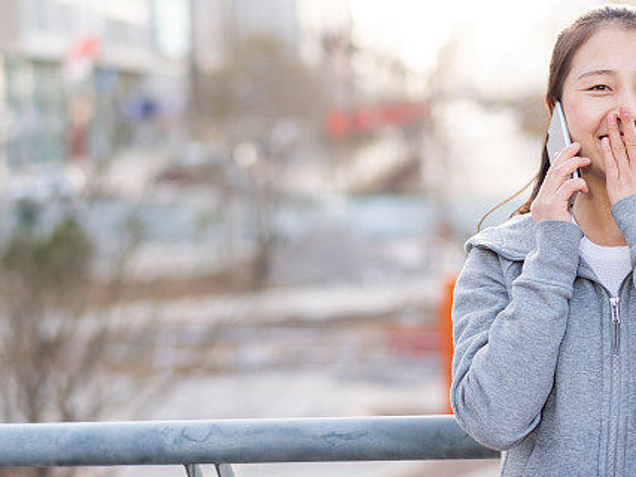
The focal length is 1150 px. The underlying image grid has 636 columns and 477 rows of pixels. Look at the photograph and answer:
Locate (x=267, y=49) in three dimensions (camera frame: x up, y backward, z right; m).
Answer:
(8.05, -49.40, -2.16)

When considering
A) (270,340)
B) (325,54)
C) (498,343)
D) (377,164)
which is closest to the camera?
(498,343)

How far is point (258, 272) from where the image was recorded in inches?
1001

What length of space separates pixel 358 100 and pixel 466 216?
63.7ft

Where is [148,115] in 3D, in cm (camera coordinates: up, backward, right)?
(518, -4919, -710)

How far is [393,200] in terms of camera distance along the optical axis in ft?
126

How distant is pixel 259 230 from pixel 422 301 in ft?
19.1

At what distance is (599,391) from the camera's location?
168cm

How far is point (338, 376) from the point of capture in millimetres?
15779

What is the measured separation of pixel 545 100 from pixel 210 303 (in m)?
16.8

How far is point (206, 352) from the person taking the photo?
1226cm

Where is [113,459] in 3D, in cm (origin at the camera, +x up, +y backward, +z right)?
(-38, -207, -35)

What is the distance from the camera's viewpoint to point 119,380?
12961mm

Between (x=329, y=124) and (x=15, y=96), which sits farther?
(x=15, y=96)

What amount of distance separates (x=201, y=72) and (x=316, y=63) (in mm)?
10453

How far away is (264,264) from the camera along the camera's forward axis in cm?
2570

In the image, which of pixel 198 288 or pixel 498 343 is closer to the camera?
pixel 498 343

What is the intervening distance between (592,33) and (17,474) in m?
10.7

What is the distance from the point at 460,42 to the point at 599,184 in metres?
32.8

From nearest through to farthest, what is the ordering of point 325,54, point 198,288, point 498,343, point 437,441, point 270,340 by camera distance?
point 498,343 < point 437,441 < point 270,340 < point 198,288 < point 325,54

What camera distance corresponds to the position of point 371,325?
19.9 m

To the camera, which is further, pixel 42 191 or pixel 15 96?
pixel 15 96

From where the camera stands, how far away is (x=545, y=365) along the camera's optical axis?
1.65 metres
